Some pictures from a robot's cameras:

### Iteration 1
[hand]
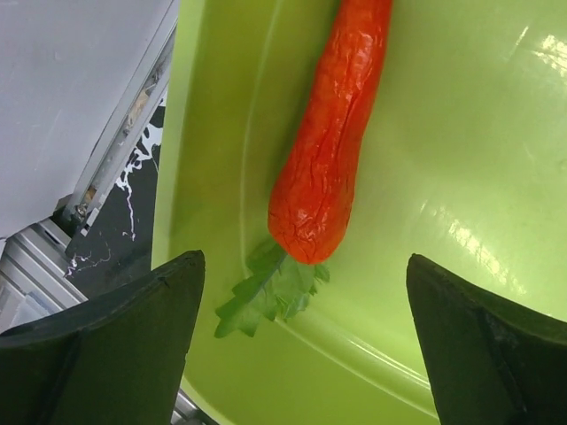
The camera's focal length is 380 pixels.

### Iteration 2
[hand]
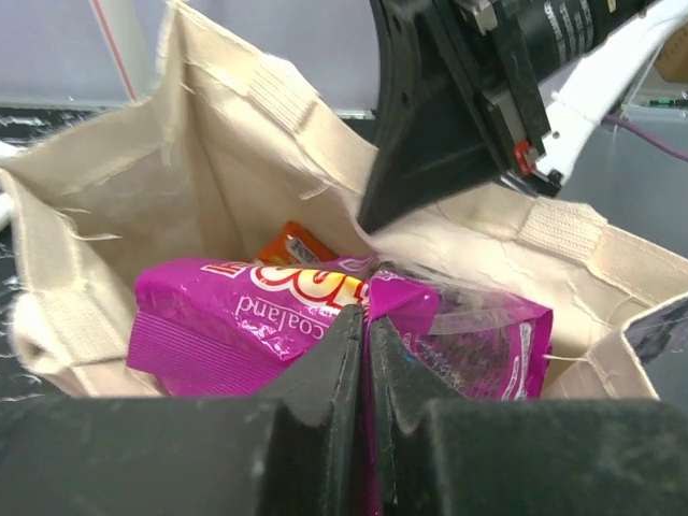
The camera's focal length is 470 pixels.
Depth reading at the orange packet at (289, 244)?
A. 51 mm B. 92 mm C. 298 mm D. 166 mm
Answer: C.
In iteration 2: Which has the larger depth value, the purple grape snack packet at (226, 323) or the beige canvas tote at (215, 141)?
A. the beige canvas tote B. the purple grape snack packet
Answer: A.
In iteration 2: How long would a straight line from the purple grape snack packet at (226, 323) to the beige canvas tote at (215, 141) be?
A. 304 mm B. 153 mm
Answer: B.
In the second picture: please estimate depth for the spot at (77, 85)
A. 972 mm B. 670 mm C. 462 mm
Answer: B.
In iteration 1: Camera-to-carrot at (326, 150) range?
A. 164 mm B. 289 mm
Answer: A.
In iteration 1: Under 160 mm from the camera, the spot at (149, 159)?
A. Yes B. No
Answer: B.
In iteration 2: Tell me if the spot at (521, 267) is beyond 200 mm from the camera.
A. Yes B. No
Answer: A.
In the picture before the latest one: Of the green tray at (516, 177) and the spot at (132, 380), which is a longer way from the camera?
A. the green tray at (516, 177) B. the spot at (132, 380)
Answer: A.
